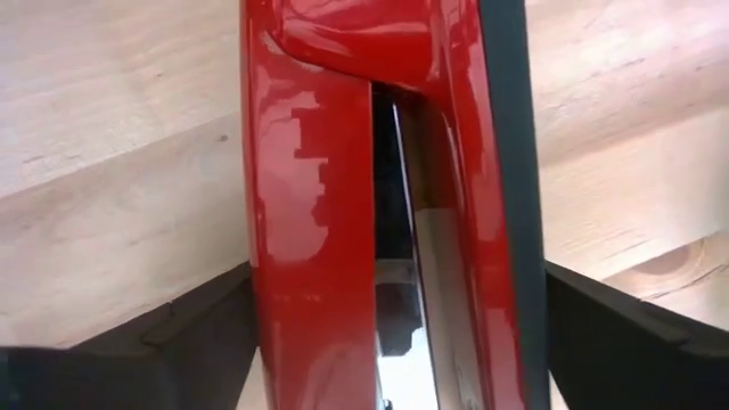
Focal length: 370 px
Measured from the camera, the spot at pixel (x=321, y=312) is 2.8 in away.
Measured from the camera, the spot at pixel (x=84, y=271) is 4.0 in away.
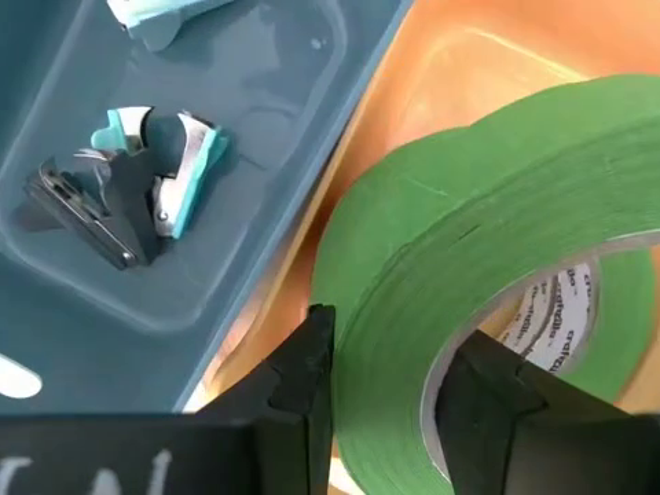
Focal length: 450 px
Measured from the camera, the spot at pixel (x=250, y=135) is 8.0 in away.
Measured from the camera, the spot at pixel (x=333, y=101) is 7.7 in away.
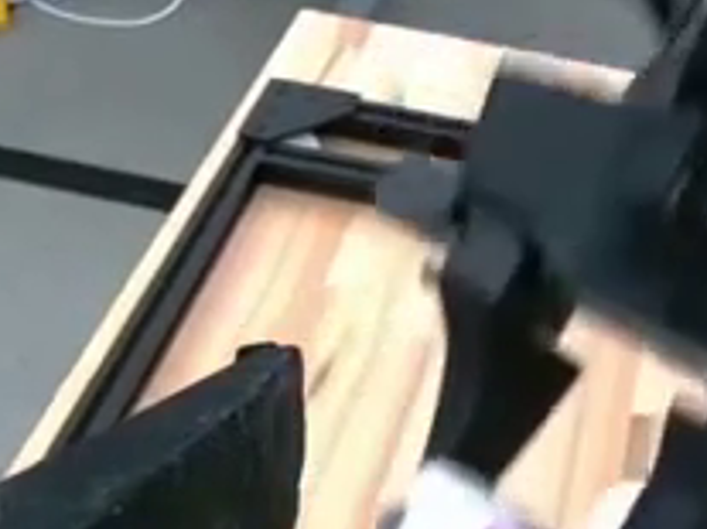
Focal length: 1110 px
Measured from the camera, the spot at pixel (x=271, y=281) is 26.1 in away.
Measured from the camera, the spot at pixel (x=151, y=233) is 74.9 in away.
